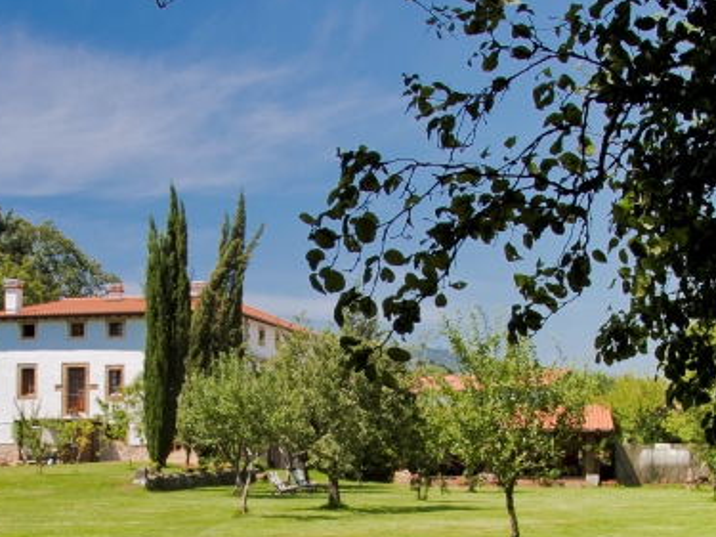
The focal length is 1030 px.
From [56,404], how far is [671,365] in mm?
57069

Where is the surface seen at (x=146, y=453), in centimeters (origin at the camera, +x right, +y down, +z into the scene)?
(-1201, 1050, 5713)

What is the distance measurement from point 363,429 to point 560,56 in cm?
2863

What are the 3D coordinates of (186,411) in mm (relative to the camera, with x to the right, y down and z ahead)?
(-6126, 5105, 36080)

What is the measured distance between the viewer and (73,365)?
5888 cm

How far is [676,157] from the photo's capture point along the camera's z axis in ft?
18.6

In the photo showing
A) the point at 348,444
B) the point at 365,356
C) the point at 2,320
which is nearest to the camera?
the point at 365,356

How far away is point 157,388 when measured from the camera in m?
48.2

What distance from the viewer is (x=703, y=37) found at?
17.8 ft

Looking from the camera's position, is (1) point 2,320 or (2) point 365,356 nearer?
(2) point 365,356

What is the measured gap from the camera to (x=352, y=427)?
33.5 meters

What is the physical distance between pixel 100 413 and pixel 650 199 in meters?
54.3

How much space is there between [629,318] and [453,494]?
4094 centimetres

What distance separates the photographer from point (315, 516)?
1201 inches

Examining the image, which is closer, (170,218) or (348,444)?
(348,444)

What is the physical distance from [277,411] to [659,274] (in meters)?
27.1

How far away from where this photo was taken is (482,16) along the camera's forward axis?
5354 mm

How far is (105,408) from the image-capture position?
52.3 m

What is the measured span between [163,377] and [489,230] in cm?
4505

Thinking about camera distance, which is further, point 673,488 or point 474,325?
point 673,488

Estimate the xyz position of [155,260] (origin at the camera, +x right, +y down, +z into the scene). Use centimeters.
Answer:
(-980, -35, 4930)

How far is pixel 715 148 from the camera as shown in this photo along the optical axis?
5.49m

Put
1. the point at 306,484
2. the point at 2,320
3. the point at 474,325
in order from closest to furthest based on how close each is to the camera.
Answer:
the point at 474,325 < the point at 306,484 < the point at 2,320
